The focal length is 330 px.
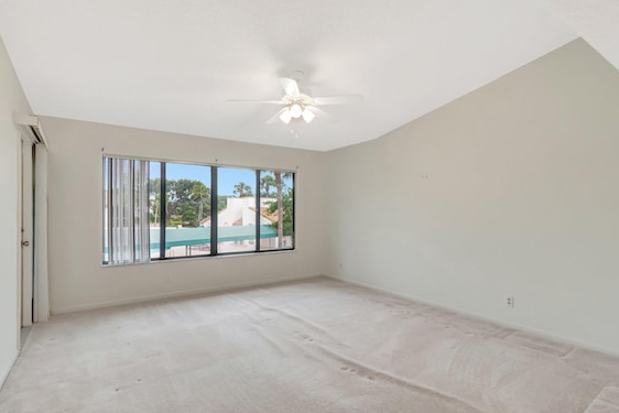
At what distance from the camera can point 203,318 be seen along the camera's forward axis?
3.91 meters

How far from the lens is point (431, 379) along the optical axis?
8.30 ft

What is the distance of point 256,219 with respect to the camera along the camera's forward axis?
5.83 meters

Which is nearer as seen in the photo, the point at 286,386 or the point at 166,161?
the point at 286,386

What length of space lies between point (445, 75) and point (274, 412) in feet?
11.7

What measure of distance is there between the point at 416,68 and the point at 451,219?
1953mm

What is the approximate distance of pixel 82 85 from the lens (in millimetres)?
3373

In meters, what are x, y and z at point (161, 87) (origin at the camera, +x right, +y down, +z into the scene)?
(-1.56, -1.25, 3.53)

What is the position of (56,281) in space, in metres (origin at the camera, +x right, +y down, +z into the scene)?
(-3.12, 0.93, 4.07)

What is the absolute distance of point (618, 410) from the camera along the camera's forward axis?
2126 millimetres

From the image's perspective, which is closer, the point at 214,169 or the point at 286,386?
the point at 286,386

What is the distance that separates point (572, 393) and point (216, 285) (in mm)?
4474

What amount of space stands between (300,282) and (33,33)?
4.61 meters

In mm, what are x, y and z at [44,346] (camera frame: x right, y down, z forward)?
(-2516, 1333, 3118)

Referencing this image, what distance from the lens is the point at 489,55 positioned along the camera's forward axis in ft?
10.8

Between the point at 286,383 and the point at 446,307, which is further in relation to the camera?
the point at 446,307

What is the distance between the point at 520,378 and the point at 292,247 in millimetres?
4173

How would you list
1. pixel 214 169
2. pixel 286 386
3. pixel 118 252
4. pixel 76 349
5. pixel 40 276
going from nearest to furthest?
1. pixel 286 386
2. pixel 76 349
3. pixel 40 276
4. pixel 118 252
5. pixel 214 169

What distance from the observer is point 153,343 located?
10.6ft

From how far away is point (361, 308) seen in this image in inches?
170

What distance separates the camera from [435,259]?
175 inches

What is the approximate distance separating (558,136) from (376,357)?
2.84m

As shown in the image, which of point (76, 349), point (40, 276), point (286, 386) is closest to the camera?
point (286, 386)
